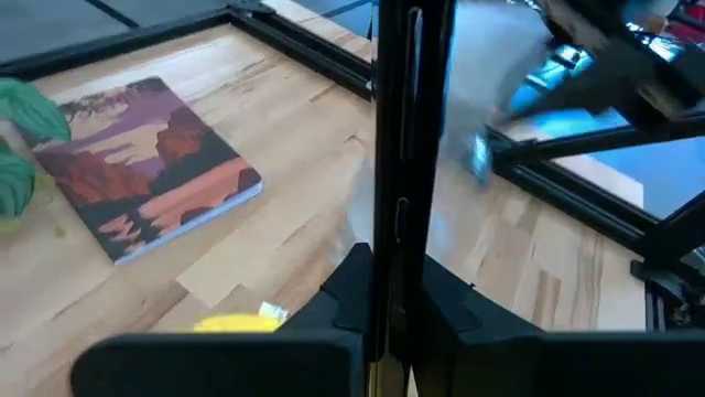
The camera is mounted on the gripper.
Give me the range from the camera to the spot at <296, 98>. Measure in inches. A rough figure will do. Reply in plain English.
The camera sees the spot at <296, 98> at a depth of 21 in.
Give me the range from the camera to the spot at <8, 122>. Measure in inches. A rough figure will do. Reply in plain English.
The camera sees the spot at <8, 122> at a depth of 14 in.
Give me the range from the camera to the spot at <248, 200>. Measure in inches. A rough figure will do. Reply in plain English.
The camera sees the spot at <248, 200> at a depth of 15 in.
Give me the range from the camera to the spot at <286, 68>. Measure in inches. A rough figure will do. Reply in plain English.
The camera sees the spot at <286, 68> at a depth of 22 in.
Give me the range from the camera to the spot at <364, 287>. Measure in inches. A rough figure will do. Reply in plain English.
The camera sees the spot at <364, 287> at a depth of 3 in.
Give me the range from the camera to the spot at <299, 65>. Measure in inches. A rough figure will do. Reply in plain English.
The camera sees the spot at <299, 65> at a depth of 23 in.
